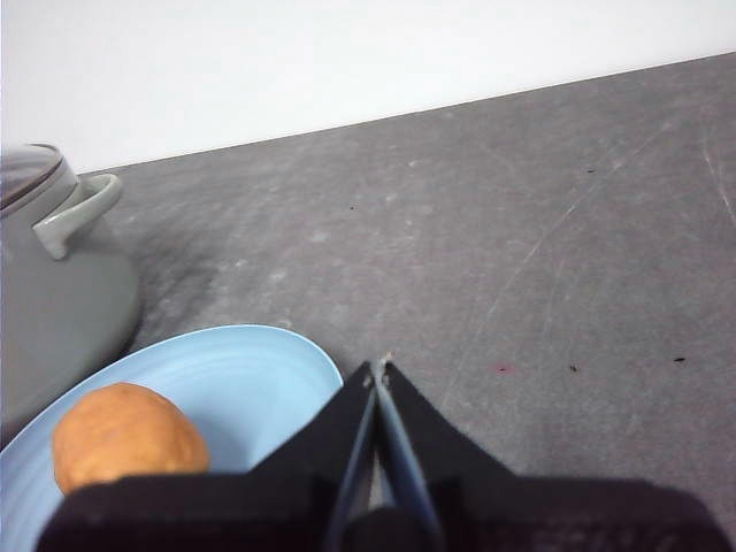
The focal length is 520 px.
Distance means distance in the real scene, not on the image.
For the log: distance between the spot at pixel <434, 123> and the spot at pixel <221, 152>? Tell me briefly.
Estimated: 32.9 cm.
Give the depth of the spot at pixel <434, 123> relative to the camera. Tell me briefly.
Somewhere near 67.4 cm.
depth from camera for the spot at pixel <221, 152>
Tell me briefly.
78.6 cm.
